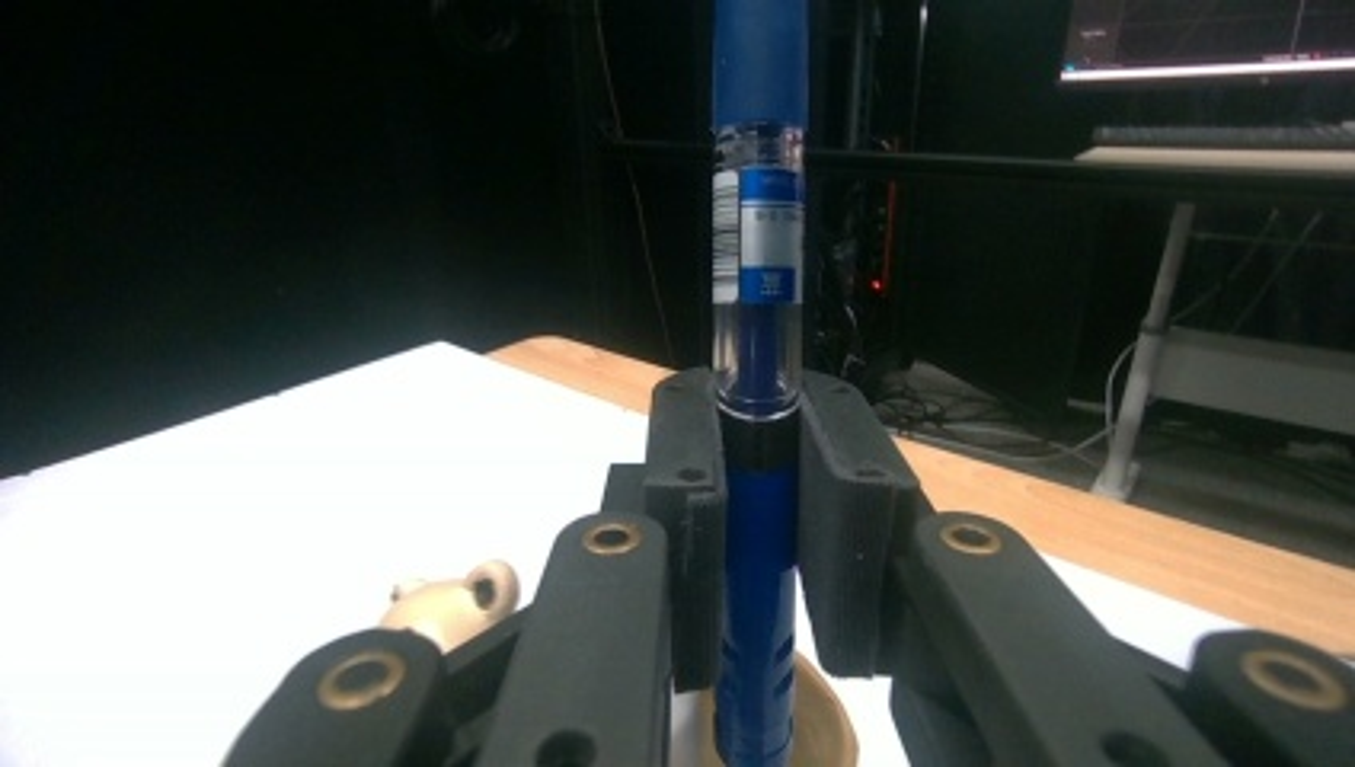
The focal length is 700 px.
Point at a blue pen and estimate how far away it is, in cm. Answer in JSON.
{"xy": [758, 110], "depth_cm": 8.4}
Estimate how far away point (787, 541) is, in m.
0.092
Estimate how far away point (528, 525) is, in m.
0.315
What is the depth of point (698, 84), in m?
1.290
